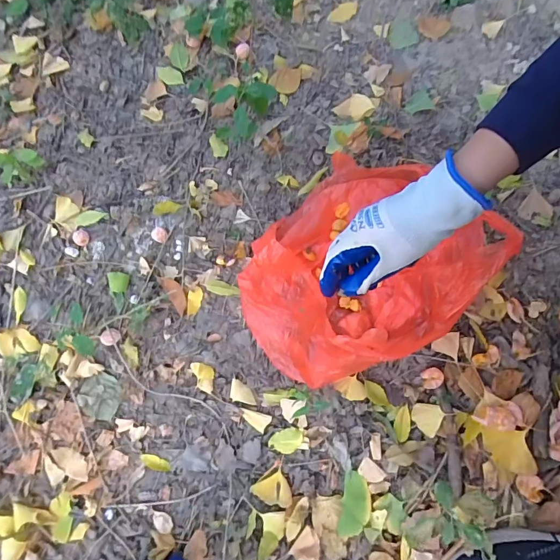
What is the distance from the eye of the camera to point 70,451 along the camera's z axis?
0.529 metres

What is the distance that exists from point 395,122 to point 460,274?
26.5 centimetres

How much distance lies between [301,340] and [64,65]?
0.626 m

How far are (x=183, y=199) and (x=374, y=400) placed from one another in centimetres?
38.6

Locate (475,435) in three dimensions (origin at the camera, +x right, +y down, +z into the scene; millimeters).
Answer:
(245, 195, 506)

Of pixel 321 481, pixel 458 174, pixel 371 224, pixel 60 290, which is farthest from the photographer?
pixel 60 290

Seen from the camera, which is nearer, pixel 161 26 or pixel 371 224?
pixel 371 224

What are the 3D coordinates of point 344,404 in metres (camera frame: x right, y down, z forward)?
(0.082, 0.159, 0.522)

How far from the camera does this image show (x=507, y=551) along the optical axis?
1.430 ft

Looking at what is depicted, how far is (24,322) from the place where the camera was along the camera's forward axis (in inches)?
22.76

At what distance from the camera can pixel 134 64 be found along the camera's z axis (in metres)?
0.702

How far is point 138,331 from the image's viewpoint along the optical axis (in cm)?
56.0

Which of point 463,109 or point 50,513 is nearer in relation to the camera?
point 50,513

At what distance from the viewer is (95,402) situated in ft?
1.771

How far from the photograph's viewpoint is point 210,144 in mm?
638

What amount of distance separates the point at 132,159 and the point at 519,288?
59.3cm

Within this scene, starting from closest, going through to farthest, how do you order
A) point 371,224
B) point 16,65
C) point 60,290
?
point 371,224, point 60,290, point 16,65

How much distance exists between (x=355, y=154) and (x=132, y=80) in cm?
38.8

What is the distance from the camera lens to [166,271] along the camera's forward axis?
1.904 ft

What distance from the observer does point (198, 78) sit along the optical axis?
26.61 inches

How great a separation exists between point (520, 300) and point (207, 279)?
423mm

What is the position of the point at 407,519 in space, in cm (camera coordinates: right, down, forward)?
(15.2, 28.4, 48.3)

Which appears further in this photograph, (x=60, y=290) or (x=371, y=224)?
(x=60, y=290)
